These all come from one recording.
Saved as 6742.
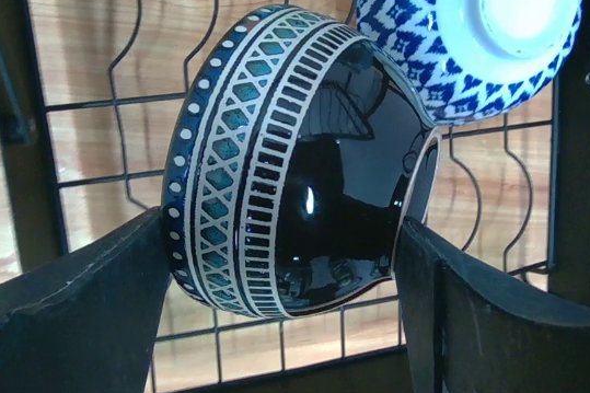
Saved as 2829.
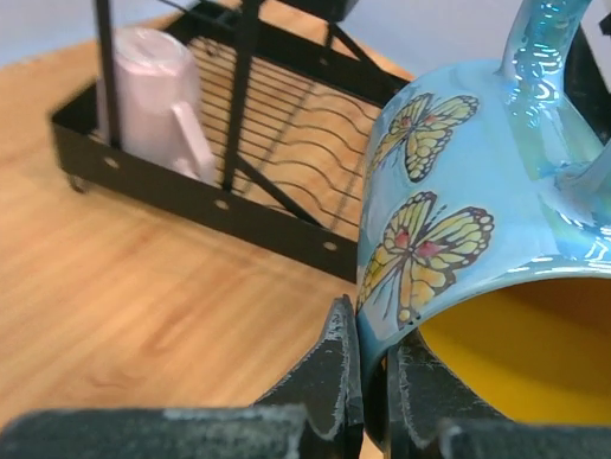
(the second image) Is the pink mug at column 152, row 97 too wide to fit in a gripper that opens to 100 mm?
No.
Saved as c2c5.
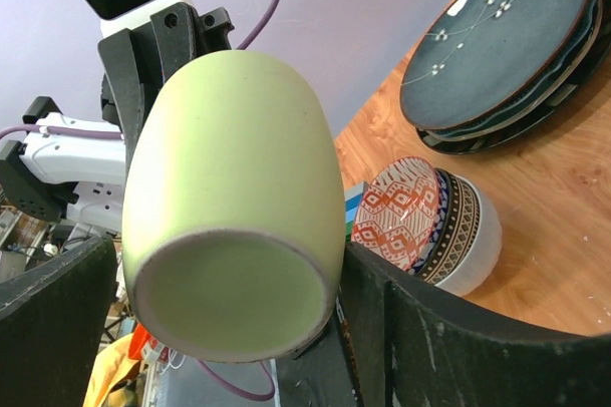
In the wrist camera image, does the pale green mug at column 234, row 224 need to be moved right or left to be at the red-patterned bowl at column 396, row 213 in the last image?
right
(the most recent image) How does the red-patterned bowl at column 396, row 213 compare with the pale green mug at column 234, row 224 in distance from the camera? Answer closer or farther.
farther
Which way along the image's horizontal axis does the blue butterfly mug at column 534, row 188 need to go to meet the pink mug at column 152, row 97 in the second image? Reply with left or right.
left
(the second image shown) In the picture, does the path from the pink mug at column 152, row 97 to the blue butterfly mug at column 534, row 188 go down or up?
down
